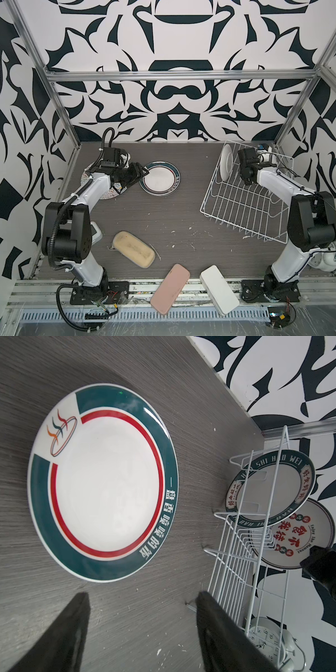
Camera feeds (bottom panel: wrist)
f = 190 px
Looking at the image, is the banded plate @ [103, 484] situated on the gripper's left or right? Use a full sentence. To bring the tool in line with the banded plate @ [103, 484], nudge it left.
Is the gripper going to be short of the banded plate @ [103, 484] even after moving 0.1 metres in the direction it points? yep
